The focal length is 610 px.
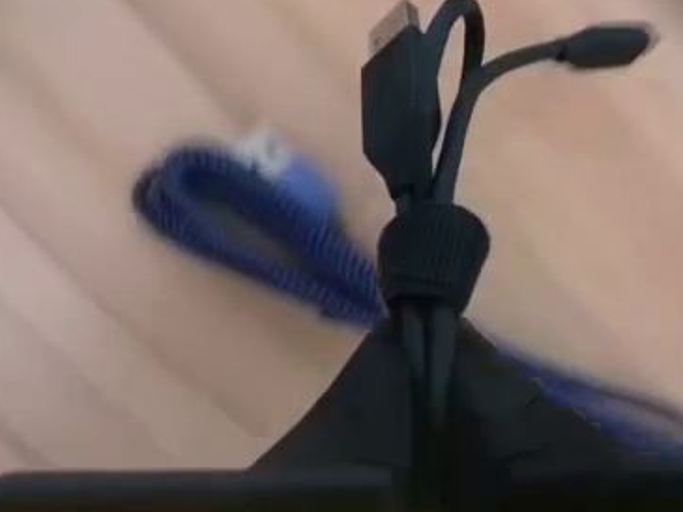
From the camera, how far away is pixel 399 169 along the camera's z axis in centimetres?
10.9

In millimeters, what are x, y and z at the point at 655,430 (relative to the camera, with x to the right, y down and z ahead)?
(87, 48, 166)

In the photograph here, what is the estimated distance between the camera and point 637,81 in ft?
0.565

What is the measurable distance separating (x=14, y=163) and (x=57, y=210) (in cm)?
1.5

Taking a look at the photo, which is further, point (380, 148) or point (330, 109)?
point (330, 109)

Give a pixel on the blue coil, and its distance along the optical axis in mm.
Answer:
(253, 219), 147 mm

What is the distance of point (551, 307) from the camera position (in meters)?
0.167

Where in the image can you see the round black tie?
[431, 255]

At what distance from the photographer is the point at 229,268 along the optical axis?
0.152 meters

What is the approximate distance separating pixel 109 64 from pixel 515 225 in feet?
0.373

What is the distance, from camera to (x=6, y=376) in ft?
0.481

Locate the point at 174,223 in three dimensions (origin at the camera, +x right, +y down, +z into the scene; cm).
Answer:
(-4.0, -0.8, 14.8)

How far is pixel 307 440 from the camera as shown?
0.209 ft

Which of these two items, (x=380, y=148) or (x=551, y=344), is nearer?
(x=380, y=148)

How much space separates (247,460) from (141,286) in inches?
2.01

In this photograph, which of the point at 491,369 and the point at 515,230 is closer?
the point at 491,369

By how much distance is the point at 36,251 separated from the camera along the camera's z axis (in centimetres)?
14.8

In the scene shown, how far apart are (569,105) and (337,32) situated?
0.068m

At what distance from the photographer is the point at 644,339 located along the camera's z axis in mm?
171
